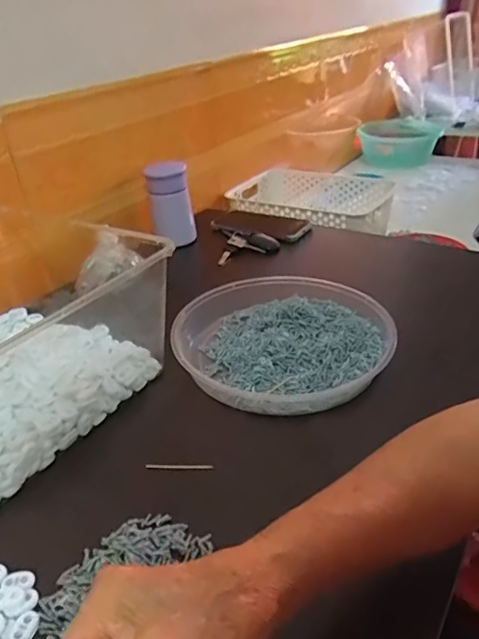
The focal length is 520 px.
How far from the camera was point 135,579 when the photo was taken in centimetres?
23.0

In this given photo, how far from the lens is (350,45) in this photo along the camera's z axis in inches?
63.26

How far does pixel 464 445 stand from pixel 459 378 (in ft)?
1.776

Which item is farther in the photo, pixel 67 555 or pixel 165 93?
pixel 165 93

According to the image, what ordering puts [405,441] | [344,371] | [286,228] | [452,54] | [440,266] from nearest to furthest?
[405,441]
[344,371]
[440,266]
[286,228]
[452,54]

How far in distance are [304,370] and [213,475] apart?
153mm

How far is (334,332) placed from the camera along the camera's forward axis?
576 millimetres

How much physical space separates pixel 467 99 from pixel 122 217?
5.480ft

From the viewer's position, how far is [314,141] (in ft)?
5.347

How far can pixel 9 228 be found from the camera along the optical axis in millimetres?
669

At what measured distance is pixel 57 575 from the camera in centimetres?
36.1

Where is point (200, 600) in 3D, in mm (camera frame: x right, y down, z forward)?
(-17, 124, 224)

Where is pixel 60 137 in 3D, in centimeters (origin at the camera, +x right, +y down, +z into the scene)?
(-25.6, -26.0, 73.9)

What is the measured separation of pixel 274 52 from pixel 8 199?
2.537 ft

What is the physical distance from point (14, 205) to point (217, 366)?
35.4cm

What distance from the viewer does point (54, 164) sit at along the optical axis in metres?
0.715

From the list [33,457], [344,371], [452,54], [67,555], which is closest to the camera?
[67,555]

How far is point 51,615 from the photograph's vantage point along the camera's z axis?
33.0 cm

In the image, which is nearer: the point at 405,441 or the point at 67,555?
the point at 405,441

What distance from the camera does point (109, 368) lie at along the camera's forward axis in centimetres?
51.8

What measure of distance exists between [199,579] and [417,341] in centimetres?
66.0

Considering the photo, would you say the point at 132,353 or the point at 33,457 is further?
the point at 132,353

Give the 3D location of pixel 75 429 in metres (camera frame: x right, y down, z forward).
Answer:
(-0.150, 0.100, 0.465)
